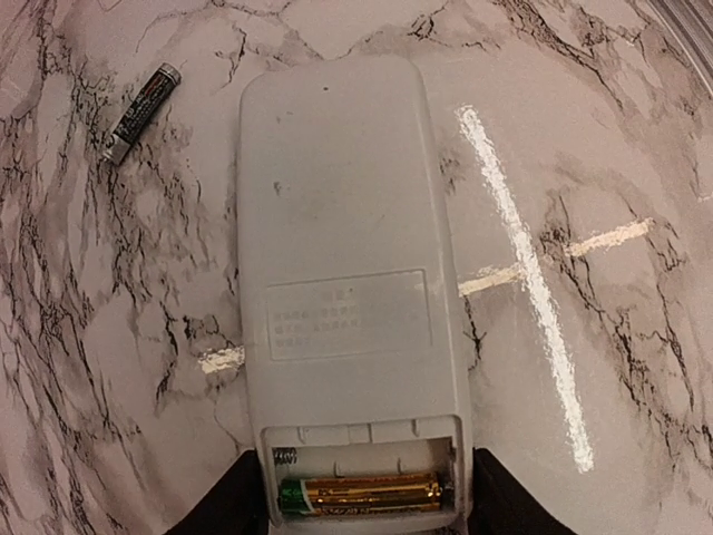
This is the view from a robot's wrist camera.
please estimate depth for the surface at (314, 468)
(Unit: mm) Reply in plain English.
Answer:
Along the camera's viewing axis, the surface at (314, 468) is 90 millimetres out.
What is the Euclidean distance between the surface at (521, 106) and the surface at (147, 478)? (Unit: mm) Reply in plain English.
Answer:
The Euclidean distance from the surface at (521, 106) to the surface at (147, 478) measures 178 millimetres.
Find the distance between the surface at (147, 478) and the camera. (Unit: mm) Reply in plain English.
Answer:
From the viewpoint of this photo, the surface at (147, 478) is 100 millimetres away.
